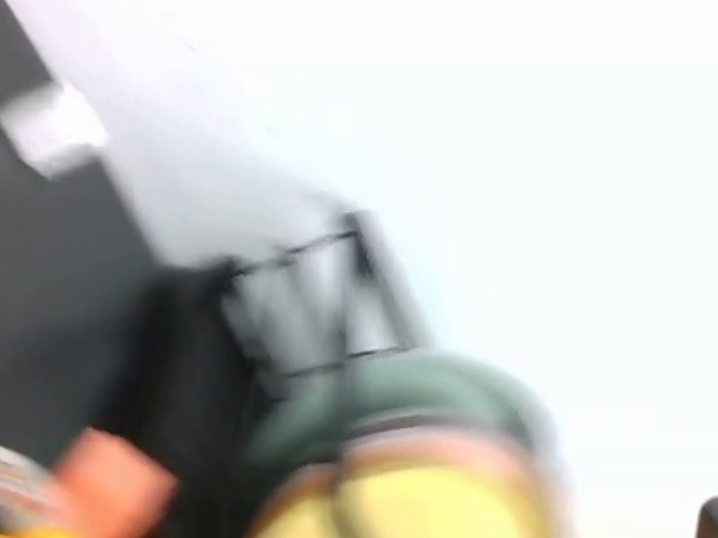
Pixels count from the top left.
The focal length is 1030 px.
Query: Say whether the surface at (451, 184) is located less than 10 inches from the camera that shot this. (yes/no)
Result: No.
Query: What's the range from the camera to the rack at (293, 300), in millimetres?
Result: 760 millimetres.
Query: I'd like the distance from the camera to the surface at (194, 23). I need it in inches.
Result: 26.2 inches.
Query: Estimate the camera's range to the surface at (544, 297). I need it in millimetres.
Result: 761 millimetres.
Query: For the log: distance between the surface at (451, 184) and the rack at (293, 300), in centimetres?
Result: 14.5 centimetres.
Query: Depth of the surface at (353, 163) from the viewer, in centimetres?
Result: 71.2 centimetres.
